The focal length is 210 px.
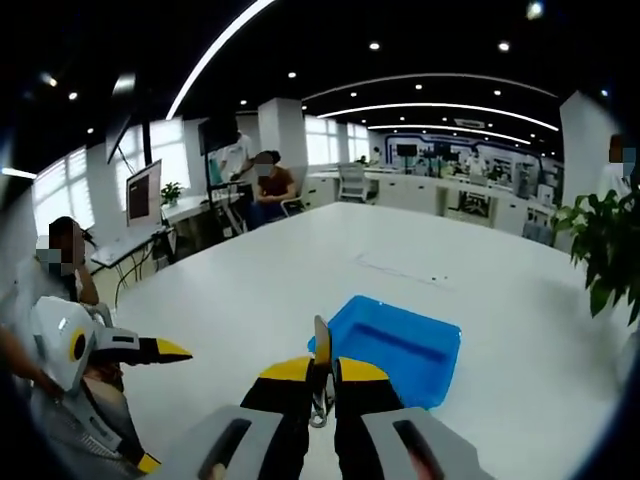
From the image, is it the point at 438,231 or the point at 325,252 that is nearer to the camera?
the point at 325,252

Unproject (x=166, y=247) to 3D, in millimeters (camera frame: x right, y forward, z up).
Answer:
(-648, 706, 26)

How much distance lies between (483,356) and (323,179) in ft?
10.276

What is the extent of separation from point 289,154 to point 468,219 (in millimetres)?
3696

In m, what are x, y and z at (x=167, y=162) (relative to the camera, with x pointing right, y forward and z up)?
(-3.109, 3.110, 1.835)

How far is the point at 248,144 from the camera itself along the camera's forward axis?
2.270 m

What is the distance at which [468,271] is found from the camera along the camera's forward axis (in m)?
0.435

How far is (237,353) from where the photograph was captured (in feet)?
0.915

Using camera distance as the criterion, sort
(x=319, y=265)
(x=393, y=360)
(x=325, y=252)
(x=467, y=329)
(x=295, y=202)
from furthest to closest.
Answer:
(x=295, y=202), (x=325, y=252), (x=319, y=265), (x=467, y=329), (x=393, y=360)

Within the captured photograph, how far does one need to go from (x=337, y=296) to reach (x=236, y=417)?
1.182 ft

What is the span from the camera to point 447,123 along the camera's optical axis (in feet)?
12.401

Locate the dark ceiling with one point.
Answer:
(450, 26)

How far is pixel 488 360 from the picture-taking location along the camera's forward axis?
0.212 m

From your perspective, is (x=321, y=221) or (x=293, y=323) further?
(x=321, y=221)

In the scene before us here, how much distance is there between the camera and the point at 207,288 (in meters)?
0.447

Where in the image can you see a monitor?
[143,191]

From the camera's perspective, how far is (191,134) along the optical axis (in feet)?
10.789

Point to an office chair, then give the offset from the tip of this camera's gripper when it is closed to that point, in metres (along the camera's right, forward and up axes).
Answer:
(351, 183), offset (0.398, 2.668, 1.034)

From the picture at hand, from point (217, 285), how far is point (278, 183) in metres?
1.796

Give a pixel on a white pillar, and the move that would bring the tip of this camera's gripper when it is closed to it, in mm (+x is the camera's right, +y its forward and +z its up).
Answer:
(284, 135), offset (-749, 3523, 2388)

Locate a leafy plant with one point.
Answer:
(601, 240)

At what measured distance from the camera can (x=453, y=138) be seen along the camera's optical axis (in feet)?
13.493
